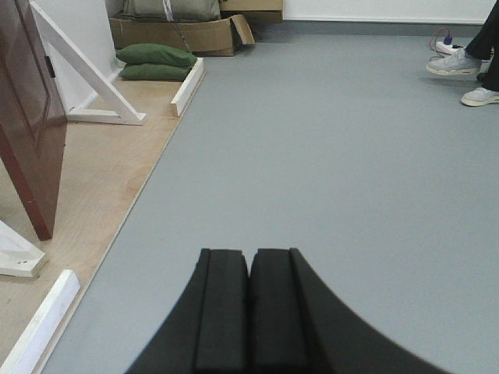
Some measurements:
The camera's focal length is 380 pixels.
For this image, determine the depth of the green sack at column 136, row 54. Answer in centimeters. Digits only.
235.4
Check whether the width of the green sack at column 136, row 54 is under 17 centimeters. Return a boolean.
True
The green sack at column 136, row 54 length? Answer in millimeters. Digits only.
474
